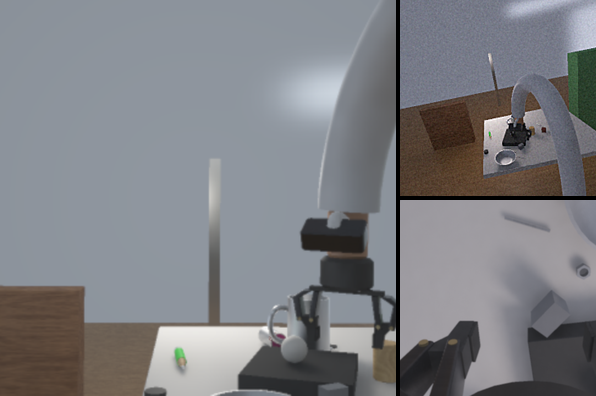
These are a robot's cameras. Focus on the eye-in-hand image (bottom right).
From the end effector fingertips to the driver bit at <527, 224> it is 10.7cm.
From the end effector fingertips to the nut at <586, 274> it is 10.6cm.
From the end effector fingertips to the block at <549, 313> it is 7.0cm.
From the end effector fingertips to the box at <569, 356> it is 10.7cm.
